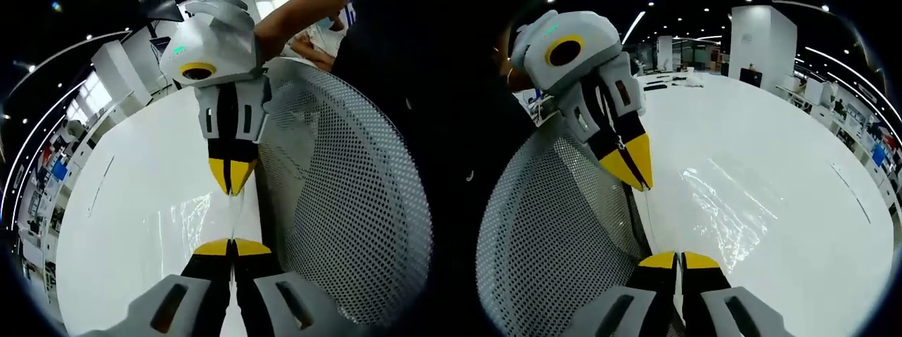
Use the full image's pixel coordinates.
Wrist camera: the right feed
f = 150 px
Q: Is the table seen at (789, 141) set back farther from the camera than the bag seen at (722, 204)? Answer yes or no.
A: Yes
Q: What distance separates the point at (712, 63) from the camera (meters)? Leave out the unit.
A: 3.688
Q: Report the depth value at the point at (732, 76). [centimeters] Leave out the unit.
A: 217.3
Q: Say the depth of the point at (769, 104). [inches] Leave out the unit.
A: 25.0
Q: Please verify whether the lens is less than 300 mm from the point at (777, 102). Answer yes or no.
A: No
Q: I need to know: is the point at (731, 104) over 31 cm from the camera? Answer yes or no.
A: Yes
